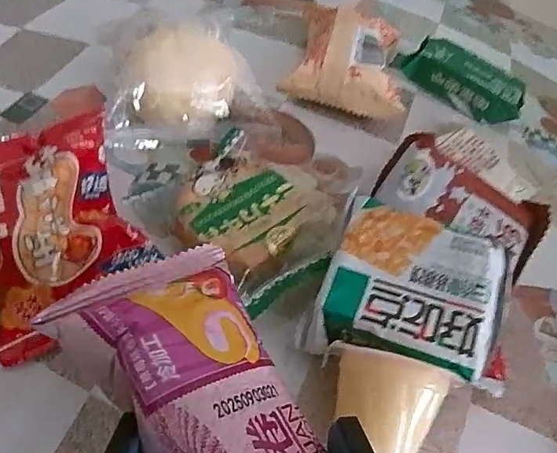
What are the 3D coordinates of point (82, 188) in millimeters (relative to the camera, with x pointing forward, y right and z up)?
(164, -70, 15)

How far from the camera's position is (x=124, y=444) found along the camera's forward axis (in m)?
0.093

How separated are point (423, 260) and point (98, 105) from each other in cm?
18.7

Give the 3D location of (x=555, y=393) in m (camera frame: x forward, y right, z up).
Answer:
(0.182, 0.126, -0.069)

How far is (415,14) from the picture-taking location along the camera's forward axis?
1.226ft

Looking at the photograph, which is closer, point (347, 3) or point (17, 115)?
point (17, 115)

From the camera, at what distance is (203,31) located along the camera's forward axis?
232 mm

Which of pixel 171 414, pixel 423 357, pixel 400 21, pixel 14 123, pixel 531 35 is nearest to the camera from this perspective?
pixel 171 414

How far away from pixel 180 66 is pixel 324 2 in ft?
0.635

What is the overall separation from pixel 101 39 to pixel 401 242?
0.237m

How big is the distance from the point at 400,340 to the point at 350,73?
0.151 meters

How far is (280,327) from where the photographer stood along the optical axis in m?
0.182

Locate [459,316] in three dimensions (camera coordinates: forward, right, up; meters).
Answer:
(0.152, 0.061, -0.028)

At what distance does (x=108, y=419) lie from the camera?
150 millimetres

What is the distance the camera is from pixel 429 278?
0.528 feet

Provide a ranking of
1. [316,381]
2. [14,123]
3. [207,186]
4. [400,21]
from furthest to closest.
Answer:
[400,21] > [14,123] > [207,186] > [316,381]

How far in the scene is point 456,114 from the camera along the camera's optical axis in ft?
0.951

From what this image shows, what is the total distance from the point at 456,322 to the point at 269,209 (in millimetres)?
82

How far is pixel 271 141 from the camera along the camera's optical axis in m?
0.245

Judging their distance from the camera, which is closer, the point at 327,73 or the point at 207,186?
the point at 207,186

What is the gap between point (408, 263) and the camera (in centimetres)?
16.6

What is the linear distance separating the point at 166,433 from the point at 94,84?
223mm

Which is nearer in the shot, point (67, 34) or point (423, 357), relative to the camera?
point (423, 357)
